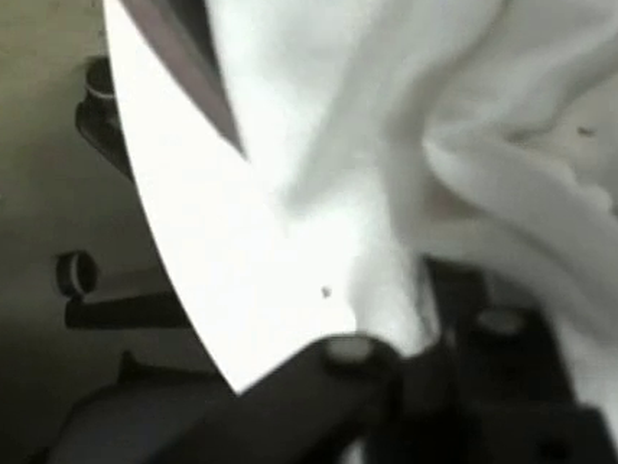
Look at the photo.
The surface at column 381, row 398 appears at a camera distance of 0.115 metres.
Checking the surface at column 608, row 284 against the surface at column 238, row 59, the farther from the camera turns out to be the surface at column 238, row 59.
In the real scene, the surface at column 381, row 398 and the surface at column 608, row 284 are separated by 0.037 metres, point to point.
